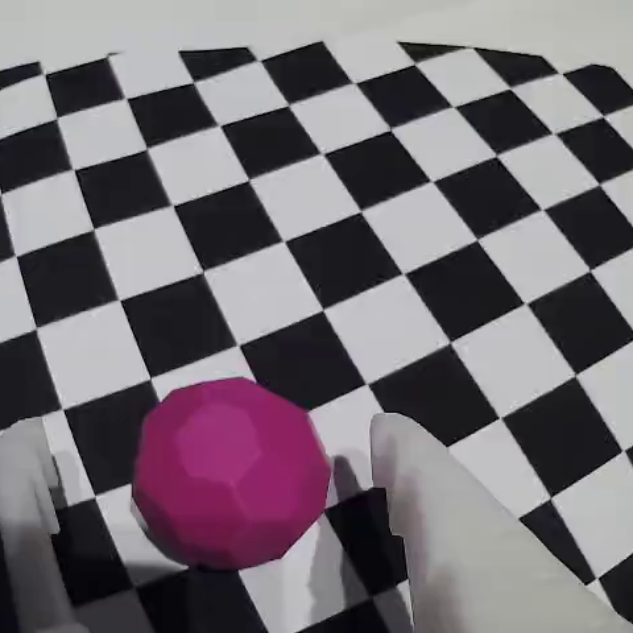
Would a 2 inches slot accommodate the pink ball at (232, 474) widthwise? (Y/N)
Y.
